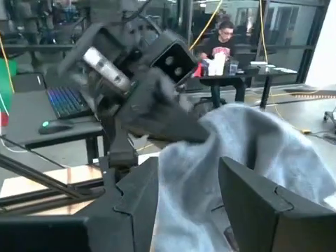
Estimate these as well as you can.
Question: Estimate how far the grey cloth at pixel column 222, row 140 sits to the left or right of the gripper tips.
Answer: Roughly 3.0 cm to the right for the grey cloth at pixel column 222, row 140.

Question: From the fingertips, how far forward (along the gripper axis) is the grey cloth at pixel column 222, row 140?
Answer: Roughly 6.8 cm.

